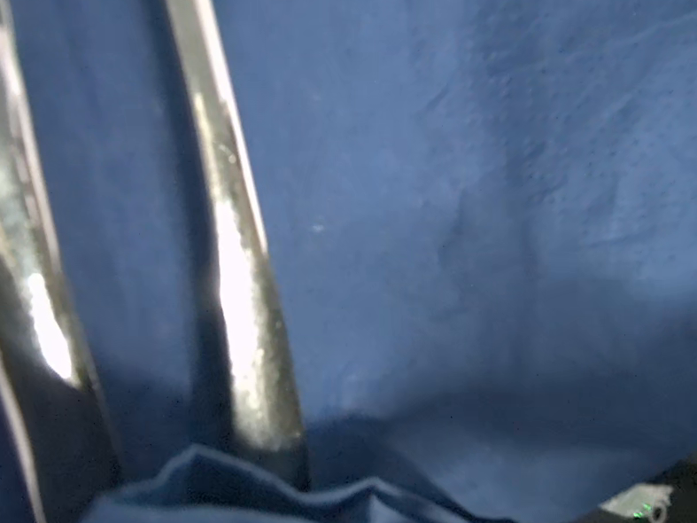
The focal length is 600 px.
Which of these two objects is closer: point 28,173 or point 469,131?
point 28,173

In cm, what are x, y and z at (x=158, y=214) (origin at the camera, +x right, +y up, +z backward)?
(-2.2, 0.5, -6.7)

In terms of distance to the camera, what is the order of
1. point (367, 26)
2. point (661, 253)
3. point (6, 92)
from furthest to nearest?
point (661, 253) > point (367, 26) > point (6, 92)

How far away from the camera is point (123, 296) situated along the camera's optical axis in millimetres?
67

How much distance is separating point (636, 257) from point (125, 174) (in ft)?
0.264

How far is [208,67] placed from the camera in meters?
0.064

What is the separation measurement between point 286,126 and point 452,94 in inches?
0.98

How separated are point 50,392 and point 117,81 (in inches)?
1.26

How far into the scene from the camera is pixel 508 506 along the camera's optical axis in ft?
0.387

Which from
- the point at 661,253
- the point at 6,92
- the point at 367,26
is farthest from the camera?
the point at 661,253

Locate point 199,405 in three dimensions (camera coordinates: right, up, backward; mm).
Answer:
(-20, -18, -79)

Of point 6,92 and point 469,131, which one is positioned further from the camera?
point 469,131

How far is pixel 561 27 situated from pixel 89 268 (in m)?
0.070

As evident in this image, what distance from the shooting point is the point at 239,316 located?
3.05 inches

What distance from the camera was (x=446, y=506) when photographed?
4.56 inches

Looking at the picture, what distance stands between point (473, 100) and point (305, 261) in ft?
0.104

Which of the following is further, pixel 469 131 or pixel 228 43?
pixel 469 131

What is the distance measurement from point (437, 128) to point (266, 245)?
0.095ft

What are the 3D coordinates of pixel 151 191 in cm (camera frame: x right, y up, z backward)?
(-2.2, 0.7, -6.6)

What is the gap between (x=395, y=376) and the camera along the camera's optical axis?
0.101 metres

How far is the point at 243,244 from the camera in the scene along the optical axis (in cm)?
7.5

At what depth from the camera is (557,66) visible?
88mm

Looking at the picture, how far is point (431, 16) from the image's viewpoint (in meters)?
0.078
